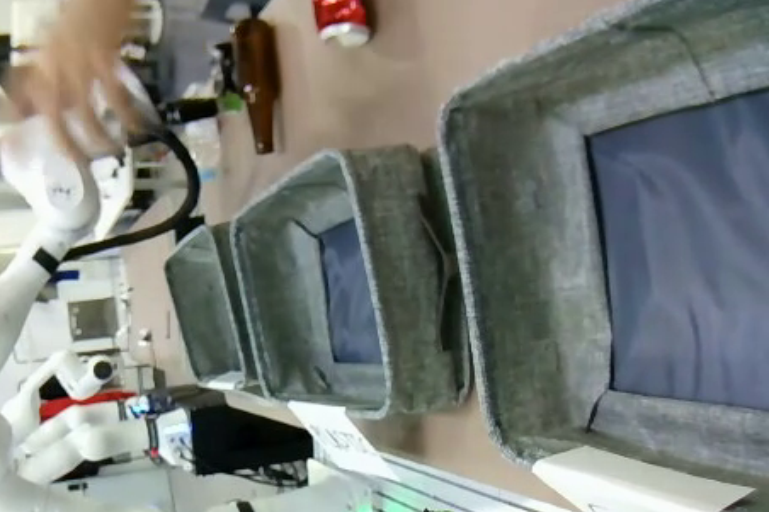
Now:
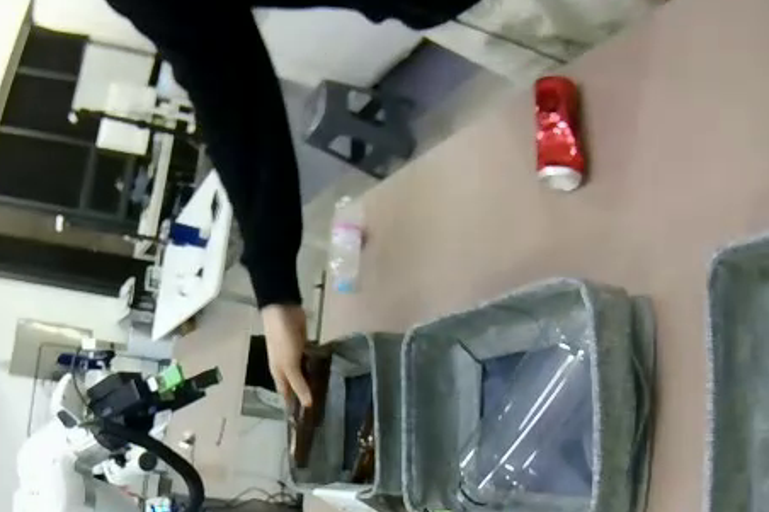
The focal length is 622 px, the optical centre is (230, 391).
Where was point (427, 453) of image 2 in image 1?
[280, 337]
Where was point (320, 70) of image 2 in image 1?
out of view
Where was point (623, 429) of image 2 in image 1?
[421, 299]
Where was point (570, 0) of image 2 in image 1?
out of view
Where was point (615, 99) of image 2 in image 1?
out of view
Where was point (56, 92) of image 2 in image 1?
out of view
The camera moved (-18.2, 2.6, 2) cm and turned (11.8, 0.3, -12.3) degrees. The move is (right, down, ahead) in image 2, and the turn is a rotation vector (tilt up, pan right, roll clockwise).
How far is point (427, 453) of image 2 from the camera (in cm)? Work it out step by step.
Same point in image 1: (280, 337)
Lens distortion: too large to triangulate
Estimated depth ≈ 70.5 cm
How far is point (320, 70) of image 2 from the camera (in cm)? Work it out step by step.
Same point in image 1: out of view, so can't triangulate
Estimated depth ≈ 254.4 cm
